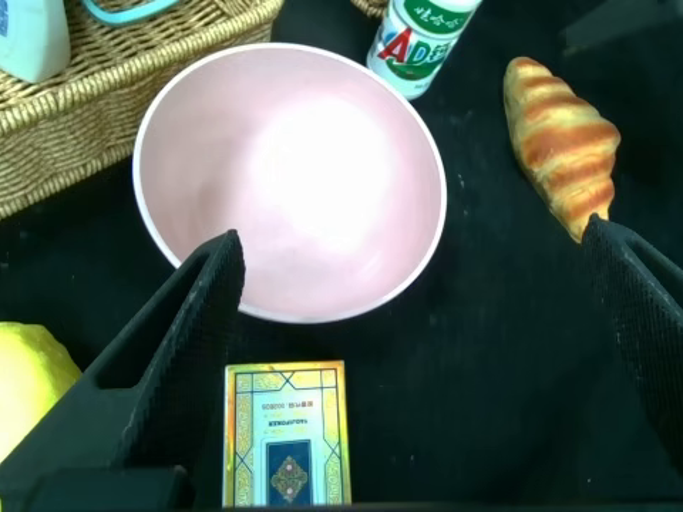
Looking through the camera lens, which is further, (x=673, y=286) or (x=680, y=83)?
(x=680, y=83)

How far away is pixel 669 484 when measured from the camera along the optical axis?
0.919ft

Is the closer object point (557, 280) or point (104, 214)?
point (104, 214)

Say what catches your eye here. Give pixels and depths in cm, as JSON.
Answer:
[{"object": "gold-and-blue card box", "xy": [288, 434], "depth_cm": 22.9}]

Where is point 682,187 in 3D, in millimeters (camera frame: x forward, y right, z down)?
(382, 301, -61)

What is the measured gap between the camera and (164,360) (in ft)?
0.26

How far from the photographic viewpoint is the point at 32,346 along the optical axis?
19.3 cm

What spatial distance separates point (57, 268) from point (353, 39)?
0.25 m

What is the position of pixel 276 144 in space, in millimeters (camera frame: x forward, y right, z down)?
(281, -39, -68)

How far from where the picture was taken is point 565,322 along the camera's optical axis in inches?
12.07

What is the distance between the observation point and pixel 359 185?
28.1 centimetres

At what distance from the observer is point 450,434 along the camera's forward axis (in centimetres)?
26.1

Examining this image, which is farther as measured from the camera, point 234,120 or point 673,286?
point 234,120

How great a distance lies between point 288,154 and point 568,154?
0.20 m

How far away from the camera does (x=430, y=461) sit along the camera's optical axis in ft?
0.83

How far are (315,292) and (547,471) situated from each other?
6.91 inches

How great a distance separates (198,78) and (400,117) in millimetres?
107

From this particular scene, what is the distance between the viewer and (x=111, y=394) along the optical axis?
7.5cm
